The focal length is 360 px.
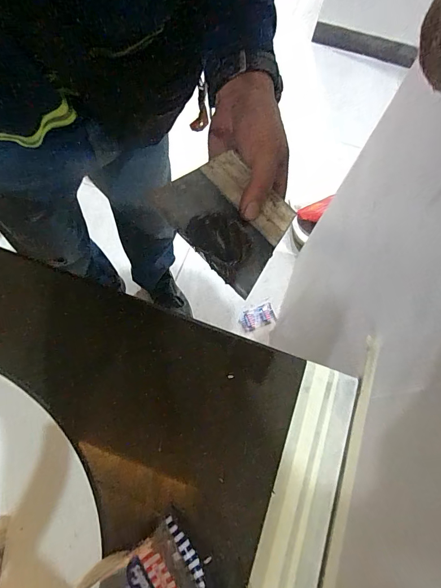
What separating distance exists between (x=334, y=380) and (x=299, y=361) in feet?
0.13

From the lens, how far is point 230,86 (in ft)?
1.04

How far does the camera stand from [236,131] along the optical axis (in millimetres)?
311

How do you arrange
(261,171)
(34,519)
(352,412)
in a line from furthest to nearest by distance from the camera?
(34,519), (352,412), (261,171)

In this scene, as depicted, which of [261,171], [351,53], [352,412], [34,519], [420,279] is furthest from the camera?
[351,53]

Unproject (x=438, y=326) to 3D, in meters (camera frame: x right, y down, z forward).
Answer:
(0.162, 0.023, 0.274)

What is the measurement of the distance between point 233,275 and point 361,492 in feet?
0.68

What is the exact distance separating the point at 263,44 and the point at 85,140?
0.36 metres

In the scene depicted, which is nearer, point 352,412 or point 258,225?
point 258,225

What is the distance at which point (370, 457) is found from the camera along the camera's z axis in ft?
1.02

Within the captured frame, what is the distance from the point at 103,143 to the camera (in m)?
0.58

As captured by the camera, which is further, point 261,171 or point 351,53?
point 351,53

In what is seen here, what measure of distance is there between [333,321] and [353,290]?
7.8 cm

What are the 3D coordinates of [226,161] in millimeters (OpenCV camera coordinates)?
(5, -117, 308)

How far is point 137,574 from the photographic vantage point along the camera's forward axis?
0.918ft

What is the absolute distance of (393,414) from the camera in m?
0.30

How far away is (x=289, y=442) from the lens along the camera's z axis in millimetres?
356

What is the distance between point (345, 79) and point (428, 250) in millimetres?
1899

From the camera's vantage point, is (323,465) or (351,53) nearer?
(323,465)

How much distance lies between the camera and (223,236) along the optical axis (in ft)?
0.94

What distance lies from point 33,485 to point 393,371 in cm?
45.9

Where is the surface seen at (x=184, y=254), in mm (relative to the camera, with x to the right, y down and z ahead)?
(-134, -147, 1306)

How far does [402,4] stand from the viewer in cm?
137.5
